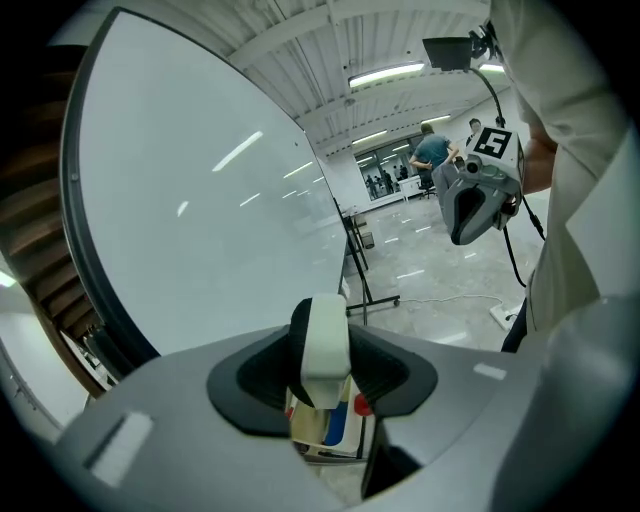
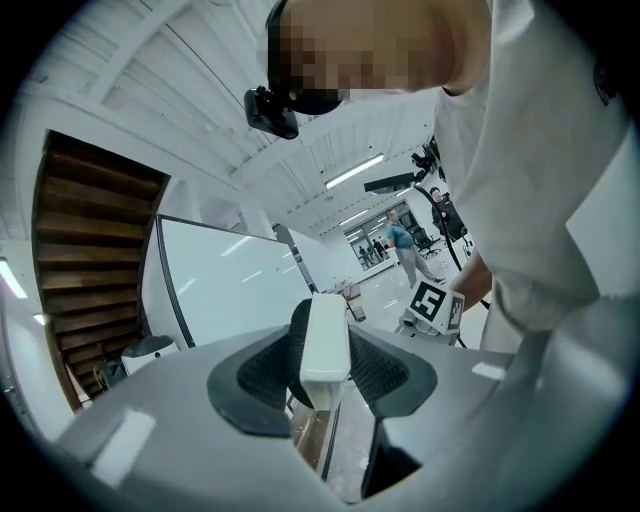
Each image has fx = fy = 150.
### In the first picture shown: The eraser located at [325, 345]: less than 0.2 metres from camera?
yes

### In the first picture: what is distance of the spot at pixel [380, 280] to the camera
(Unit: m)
1.798

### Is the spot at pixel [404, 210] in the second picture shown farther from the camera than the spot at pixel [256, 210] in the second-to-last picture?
yes

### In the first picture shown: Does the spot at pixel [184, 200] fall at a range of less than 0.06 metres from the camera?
no

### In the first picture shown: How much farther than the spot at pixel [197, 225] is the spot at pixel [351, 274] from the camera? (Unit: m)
2.061

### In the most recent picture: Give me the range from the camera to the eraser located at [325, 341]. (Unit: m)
0.075

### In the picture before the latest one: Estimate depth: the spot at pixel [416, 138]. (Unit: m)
3.673

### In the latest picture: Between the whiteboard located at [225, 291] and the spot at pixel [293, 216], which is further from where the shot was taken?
spot at pixel [293, 216]

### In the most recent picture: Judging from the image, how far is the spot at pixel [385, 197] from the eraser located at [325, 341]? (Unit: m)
5.290

